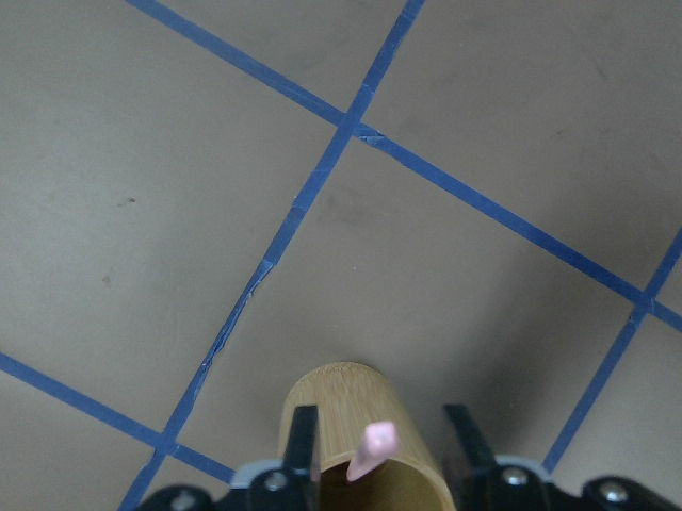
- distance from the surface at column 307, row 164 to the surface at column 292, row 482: 23 cm
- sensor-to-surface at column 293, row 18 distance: 31 cm
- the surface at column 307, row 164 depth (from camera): 31 cm
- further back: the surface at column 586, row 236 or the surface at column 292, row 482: The surface at column 586, row 236
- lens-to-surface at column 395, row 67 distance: 31 cm
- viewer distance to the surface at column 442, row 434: 33 cm
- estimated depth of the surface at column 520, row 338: 33 cm
